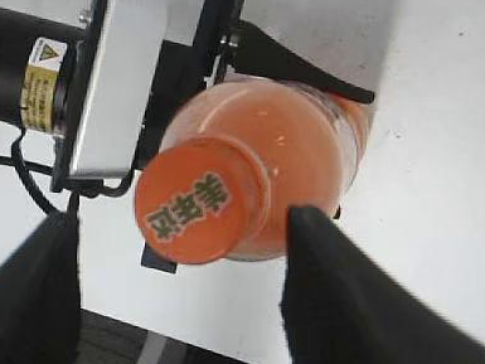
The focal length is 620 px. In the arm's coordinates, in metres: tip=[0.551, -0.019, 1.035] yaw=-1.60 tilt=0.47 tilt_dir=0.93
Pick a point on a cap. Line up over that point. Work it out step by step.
Cap: at (191, 200)
Spot straight below the gripper: (219, 220)
Error right in the picture ≈ -0.006 m
Error up in the picture ≈ 0.005 m
Picture right, in the arm's axes = (cos(yaw), sin(yaw)) = (cos(-1.60), sin(-1.60)) = (-0.029, -1.000)
Picture up, in the arm's axes = (-sin(yaw), cos(yaw)) = (1.000, -0.029)
Move = error right · picture right + error up · picture up = -0.006 · (-0.029, -1.000) + 0.005 · (1.000, -0.029) = (0.005, 0.006) m
Goal = tip + move = (0.551, -0.019) + (0.005, 0.006) = (0.556, -0.013) m
Length of the move = √(0.005² + 0.006²) = 0.008 m
Lined up already (within 0.02 m)? 0.008 < 0.02, so yes
